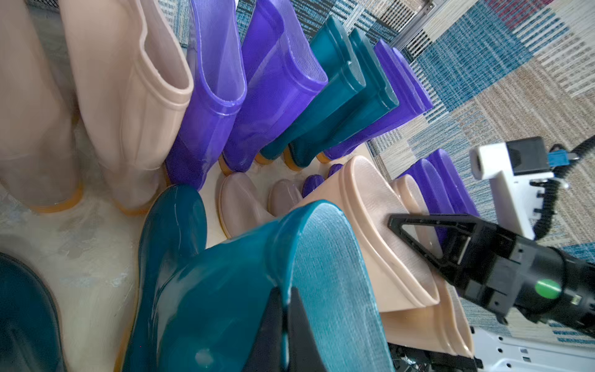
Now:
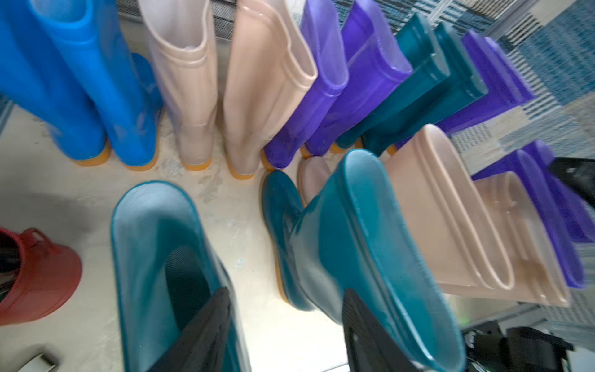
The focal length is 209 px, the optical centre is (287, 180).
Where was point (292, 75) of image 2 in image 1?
[152, 86]
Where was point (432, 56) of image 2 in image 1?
[349, 64]
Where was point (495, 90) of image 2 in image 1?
[404, 100]
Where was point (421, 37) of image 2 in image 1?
[338, 43]
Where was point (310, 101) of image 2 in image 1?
[200, 121]
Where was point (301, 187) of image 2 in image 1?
[221, 208]
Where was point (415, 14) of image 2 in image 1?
[330, 17]
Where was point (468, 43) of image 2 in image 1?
[380, 53]
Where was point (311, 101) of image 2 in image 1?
[202, 121]
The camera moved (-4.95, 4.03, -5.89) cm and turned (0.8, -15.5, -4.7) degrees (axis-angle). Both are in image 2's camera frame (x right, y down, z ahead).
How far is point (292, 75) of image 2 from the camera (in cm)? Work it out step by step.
Match in image 1: (152, 86)
Lens distortion: small, but non-square pixels can throw off triangulation
Depth by eye ≈ 22.1 cm
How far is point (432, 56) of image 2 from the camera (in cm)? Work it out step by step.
Match in image 1: (349, 64)
Lens distortion: small, but non-square pixels can throw off triangulation
Depth by eye ≈ 34.2 cm
